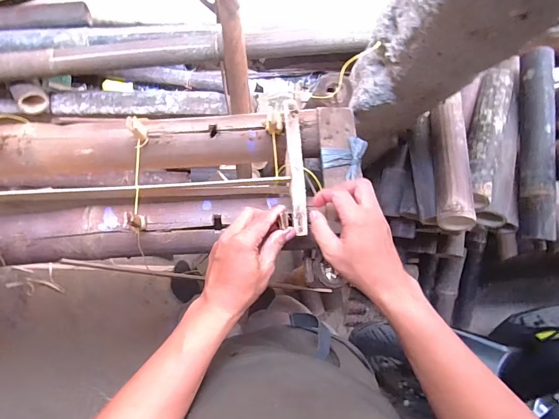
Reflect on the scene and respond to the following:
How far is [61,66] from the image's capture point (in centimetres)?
98.1

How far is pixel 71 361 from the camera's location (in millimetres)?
1467

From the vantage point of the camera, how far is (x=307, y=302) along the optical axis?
1374 mm

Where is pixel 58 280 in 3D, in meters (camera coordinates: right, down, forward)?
(-0.848, 0.273, 1.387)

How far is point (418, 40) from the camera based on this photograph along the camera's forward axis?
50.8 centimetres

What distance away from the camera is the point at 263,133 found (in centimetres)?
51.5

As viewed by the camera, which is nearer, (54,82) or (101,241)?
(101,241)

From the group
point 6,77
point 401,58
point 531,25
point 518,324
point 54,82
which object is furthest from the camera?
point 54,82

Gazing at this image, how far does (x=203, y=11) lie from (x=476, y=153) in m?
1.090

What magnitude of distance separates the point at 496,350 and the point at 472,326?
641 millimetres

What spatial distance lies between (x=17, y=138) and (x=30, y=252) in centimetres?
15.5

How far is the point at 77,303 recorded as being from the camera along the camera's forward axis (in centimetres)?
142.1

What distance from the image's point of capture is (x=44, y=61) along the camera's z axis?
96.8 centimetres

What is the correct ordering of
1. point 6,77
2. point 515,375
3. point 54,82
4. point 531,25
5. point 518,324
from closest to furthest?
point 531,25 → point 515,375 → point 6,77 → point 518,324 → point 54,82

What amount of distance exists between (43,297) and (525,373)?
1580 millimetres

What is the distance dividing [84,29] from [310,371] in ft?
3.555

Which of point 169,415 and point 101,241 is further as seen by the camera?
point 101,241

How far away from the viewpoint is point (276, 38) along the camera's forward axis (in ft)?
3.651

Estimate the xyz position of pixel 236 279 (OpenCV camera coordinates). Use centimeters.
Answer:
(-4.9, 7.9, 40.9)

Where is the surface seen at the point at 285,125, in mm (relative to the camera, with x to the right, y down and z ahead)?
(8, -114, 497)

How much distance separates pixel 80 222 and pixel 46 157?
105 mm

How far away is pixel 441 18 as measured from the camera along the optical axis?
44.9 cm

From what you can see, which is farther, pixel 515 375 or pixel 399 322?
pixel 515 375
